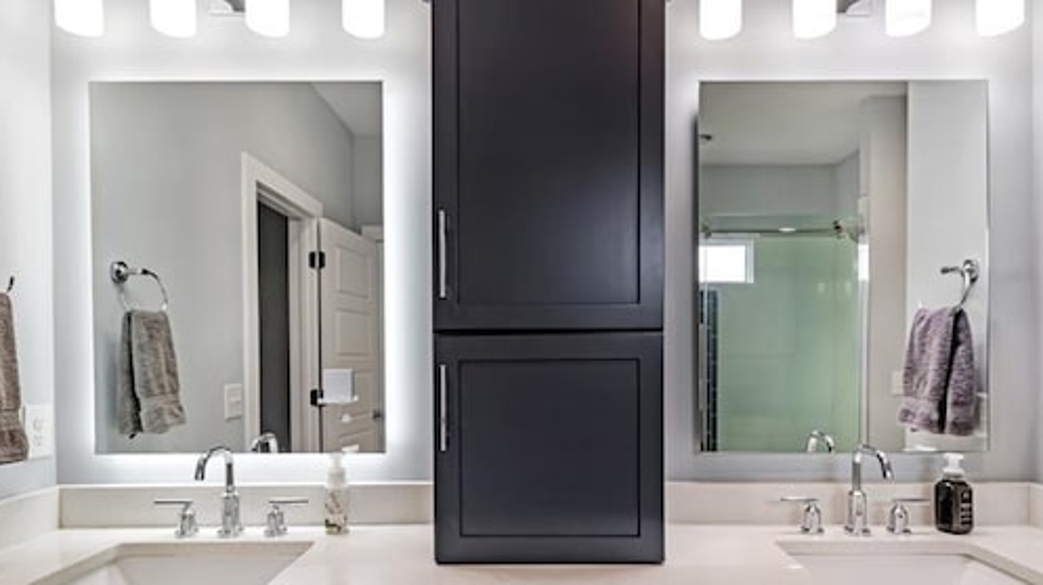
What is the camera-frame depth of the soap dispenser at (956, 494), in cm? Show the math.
Edge pixels: (952, 453), (956, 535)
Actual size across the line of sight: about 19.3 cm
Size in pixels = sqrt((956 - 952)^2 + (535 - 453)^2) = 82 px
Focal length: about 770 px
Depth = focal length * actual size / size in pixels = 770 * 19.3 / 82 = 181.2 cm
